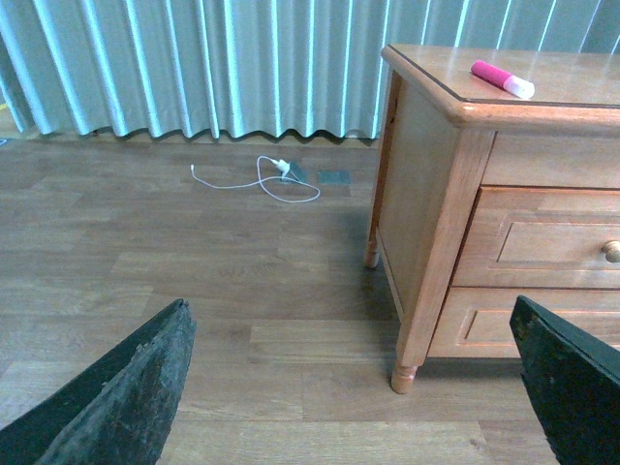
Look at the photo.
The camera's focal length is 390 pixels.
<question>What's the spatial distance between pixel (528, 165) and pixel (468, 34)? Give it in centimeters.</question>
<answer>122.5 cm</answer>
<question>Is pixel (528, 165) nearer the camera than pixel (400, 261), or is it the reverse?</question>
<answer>pixel (528, 165)</answer>
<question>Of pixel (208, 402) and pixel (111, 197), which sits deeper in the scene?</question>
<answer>pixel (111, 197)</answer>
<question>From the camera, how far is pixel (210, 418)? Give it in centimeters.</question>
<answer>62.9 cm</answer>
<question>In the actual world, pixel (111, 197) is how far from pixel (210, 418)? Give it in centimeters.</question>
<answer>86.8 cm</answer>
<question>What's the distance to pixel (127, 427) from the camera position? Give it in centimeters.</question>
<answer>7.0 cm</answer>
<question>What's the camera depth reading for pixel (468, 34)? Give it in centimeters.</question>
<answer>139.2 cm</answer>
